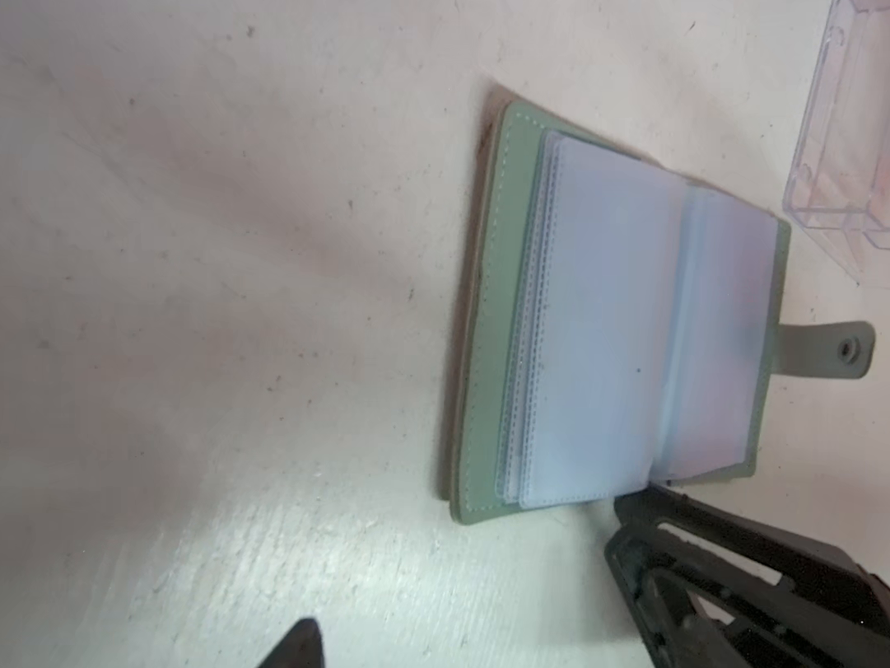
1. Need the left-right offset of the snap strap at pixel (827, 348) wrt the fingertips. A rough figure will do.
Right: 0.14 m.
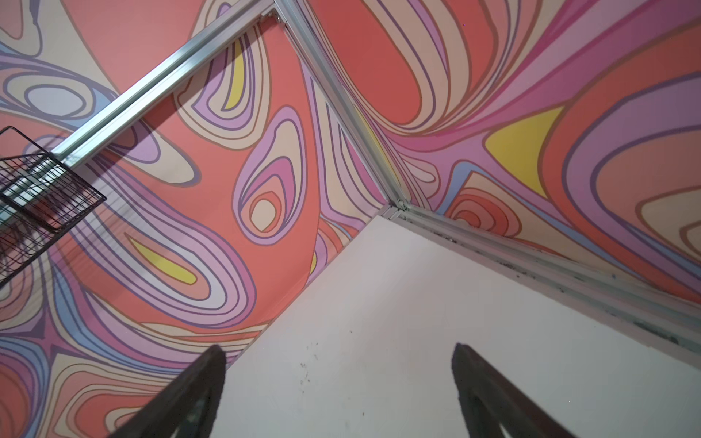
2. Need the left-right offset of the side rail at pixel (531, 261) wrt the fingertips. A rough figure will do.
Right: 0.28 m.
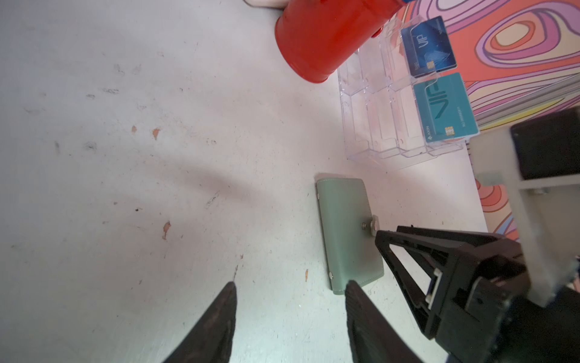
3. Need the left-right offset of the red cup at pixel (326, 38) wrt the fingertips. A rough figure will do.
Right: 0.04 m.
